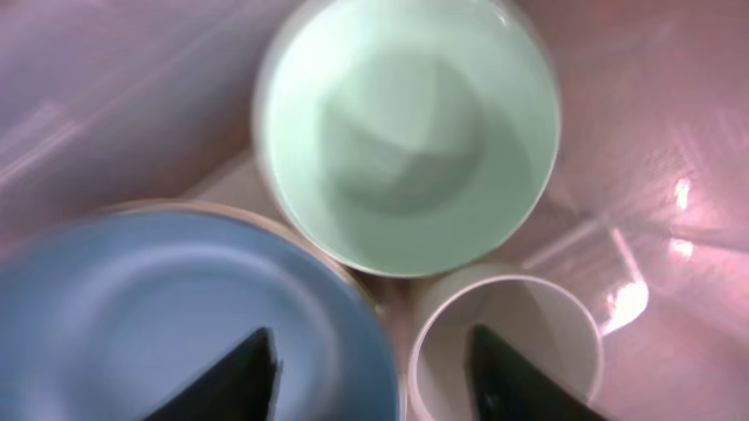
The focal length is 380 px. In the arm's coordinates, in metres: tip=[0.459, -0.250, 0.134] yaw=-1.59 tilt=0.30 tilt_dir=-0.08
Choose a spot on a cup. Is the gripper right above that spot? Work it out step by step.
Cup: at (495, 296)
Going straight down, the gripper lands at: (370, 263)
Gap right in the picture ≈ 0.078 m
Gap up in the picture ≈ -0.041 m
Picture right, in the arm's axes = (cos(yaw), sin(yaw)) = (cos(-1.59), sin(-1.59)) = (-0.019, -1.000)
Picture up, in the arm's axes = (-sin(yaw), cos(yaw)) = (1.000, -0.019)
Move = gap right · picture right + gap up · picture up = 0.078 · (-0.019, -1.000) + (-0.041) · (1.000, -0.019) = (-0.042, -0.077) m
Target = tip + move = (0.459, -0.250) + (-0.042, -0.077) = (0.417, -0.327) m
Length of the move = √((-0.042)² + (-0.077)²) = 0.088 m
Lined up (within 0.02 m)? 0.088 ≥ 0.02, so no
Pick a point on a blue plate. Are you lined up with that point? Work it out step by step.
Blue plate: at (142, 290)
Going straight down, the gripper lands at: (370, 263)
Gap right in the picture ≈ -0.120 m
Gap up in the picture ≈ -0.024 m
Picture right, in the arm's axes = (cos(yaw), sin(yaw)) = (cos(-1.59), sin(-1.59)) = (-0.019, -1.000)
Picture up, in the arm's axes = (-sin(yaw), cos(yaw)) = (1.000, -0.019)
Move = gap right · picture right + gap up · picture up = -0.120 · (-0.019, -1.000) + (-0.024) · (1.000, -0.019) = (-0.022, 0.120) m
Target = tip + move = (0.459, -0.250) + (-0.022, 0.120) = (0.437, -0.130) m
Length of the move = √((-0.022)² + 0.120²) = 0.122 m
Lined up (within 0.02 m)? 0.122 ≥ 0.02, so no
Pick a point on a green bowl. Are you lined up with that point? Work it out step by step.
Green bowl: at (406, 105)
Going straight down, the gripper lands at: (370, 263)
Gap right in the picture ≈ 0.019 m
Gap up in the picture ≈ 0.072 m
Picture right, in the arm's axes = (cos(yaw), sin(yaw)) = (cos(-1.59), sin(-1.59)) = (-0.019, -1.000)
Picture up, in the arm's axes = (-sin(yaw), cos(yaw)) = (1.000, -0.019)
Move = gap right · picture right + gap up · picture up = 0.019 · (-0.019, -1.000) + 0.072 · (1.000, -0.019) = (0.072, -0.020) m
Target = tip + move = (0.459, -0.250) + (0.072, -0.020) = (0.531, -0.270) m
Length of the move = √(0.072² + (-0.020)²) = 0.075 m
Lined up (within 0.02 m)? 0.075 ≥ 0.02, so no
